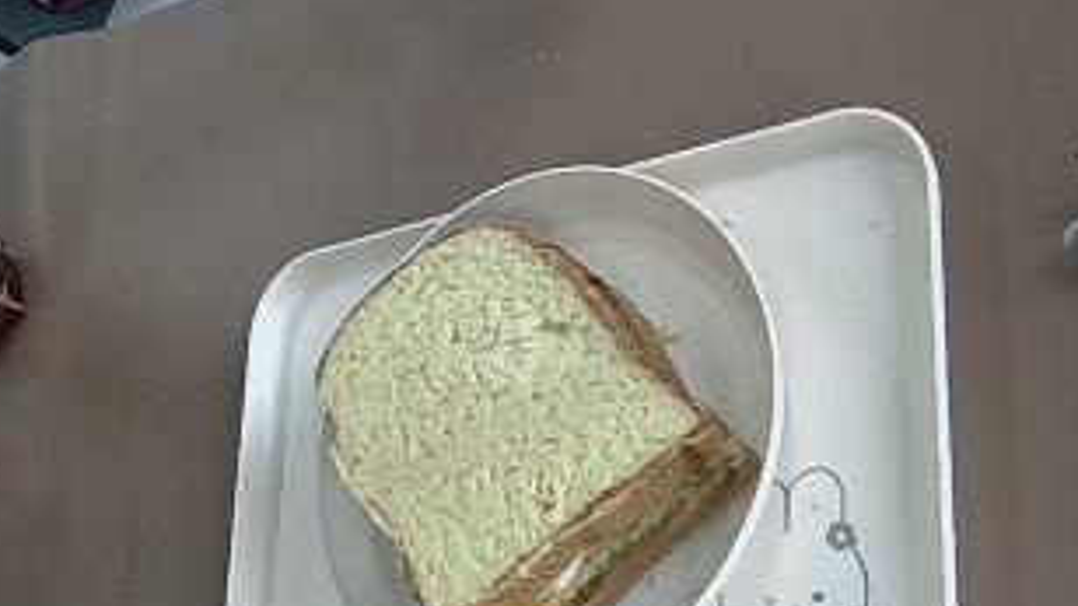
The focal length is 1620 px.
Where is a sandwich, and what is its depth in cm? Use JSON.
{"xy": [519, 432], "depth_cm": 54.6}
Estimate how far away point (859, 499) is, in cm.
52.2
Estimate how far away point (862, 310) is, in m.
0.538
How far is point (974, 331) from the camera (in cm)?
51.5
